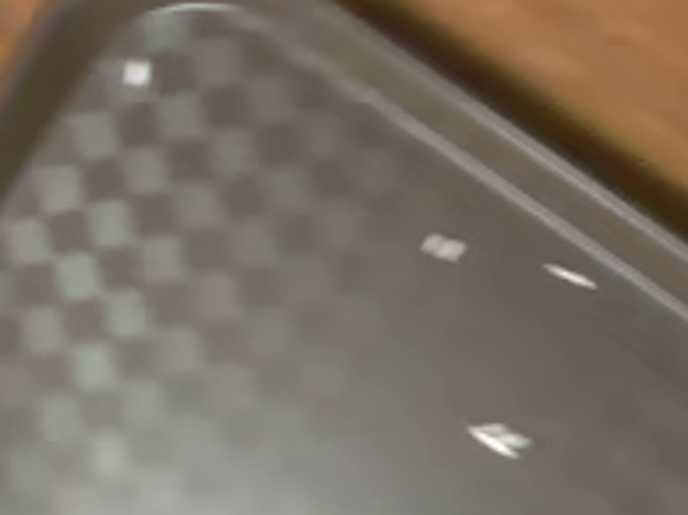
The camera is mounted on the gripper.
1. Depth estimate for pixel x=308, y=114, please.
Approx. 31.4 cm.
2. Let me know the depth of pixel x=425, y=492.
Approx. 30.3 cm.
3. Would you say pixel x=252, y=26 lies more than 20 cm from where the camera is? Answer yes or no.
Yes.
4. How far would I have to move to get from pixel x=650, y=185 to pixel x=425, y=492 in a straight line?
Approx. 10.0 cm.
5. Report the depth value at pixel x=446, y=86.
Approx. 30.7 cm.
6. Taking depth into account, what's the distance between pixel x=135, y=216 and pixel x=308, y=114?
Approx. 5.5 cm.
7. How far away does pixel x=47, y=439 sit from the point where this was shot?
Approx. 32.0 cm.
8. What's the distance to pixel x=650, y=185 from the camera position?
Approx. 30.2 cm.
